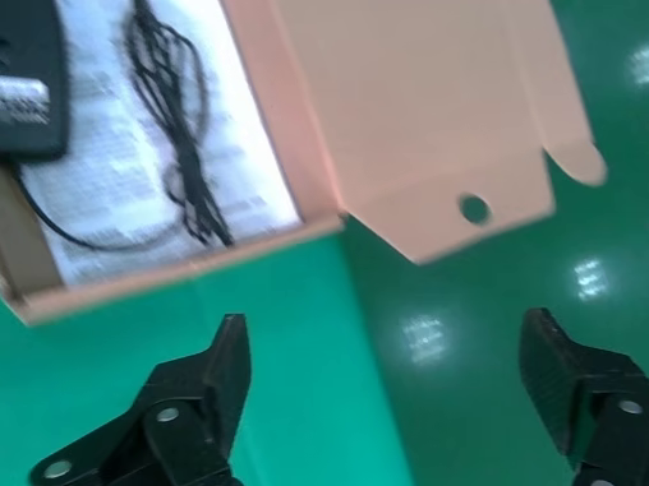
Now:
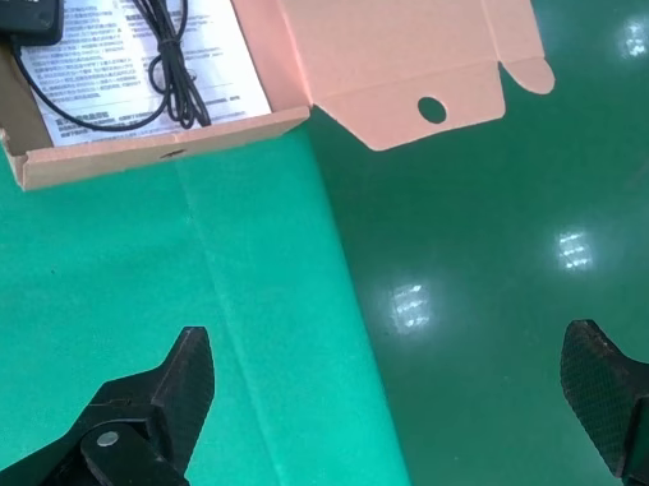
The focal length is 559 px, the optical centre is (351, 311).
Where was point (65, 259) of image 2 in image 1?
[69, 400]
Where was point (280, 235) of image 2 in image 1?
[308, 354]
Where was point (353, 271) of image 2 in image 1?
[387, 388]
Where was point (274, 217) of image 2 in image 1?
[301, 334]
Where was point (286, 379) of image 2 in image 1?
out of view
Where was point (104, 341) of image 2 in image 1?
hidden
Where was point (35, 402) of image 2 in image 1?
out of view
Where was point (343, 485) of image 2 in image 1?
out of view
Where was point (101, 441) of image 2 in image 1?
on the gripper
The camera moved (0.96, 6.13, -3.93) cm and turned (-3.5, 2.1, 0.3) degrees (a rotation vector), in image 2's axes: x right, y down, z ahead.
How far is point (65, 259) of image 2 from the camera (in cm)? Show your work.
Same point in image 1: (69, 400)
Lens distortion: small
With the camera's turn undone = (69, 400) rotated by (3.5, -2.1, -0.3) degrees = (46, 368)
Disparity in y = 368 - 259 = 109 px
Pixels from centre = 368 - 311 = 57 px
Depth = (focal length * move down - pixels from centre * move ahead) / disparity = (559 * 6.13 - 57 * (-3.93)) / 109 = (3426.67 - (-224.01)) / 109 = 3650.68 / 109 = 33.5 cm
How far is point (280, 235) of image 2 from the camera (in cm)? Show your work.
Same point in image 1: (308, 354)
Lens distortion: small
With the camera's turn undone = (308, 354) rotated by (3.5, -2.1, -0.3) degrees = (288, 320)
Disparity in y = 320 - 235 = 85 px
Pixels from centre = 320 - 311 = 9 px
Depth = (focal length * move down - pixels from centre * move ahead) / disparity = (559 * 6.13 - 9 * (-3.93)) / 85 = (3426.67 - (-35.37)) / 85 = 3462.04 / 85 = 40.7 cm
